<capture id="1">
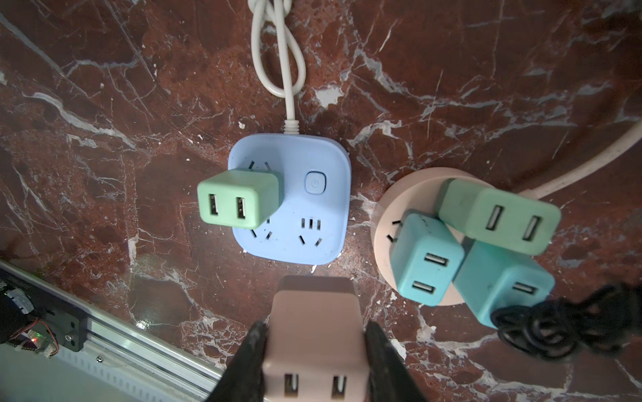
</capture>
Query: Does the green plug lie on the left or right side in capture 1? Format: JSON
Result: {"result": "right"}
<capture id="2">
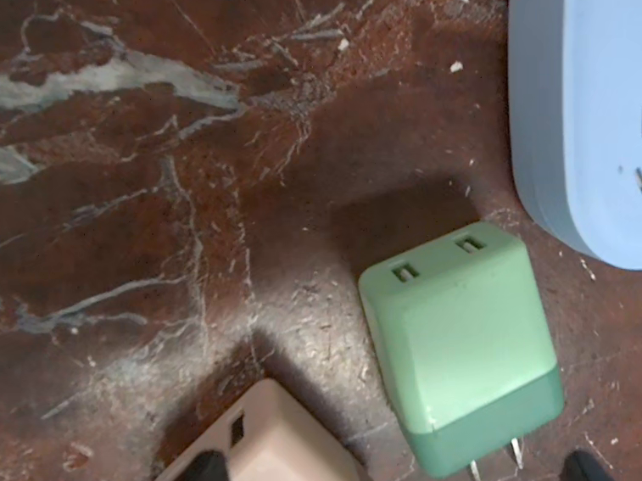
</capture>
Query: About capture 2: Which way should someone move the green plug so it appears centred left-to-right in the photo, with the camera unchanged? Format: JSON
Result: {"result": "left"}
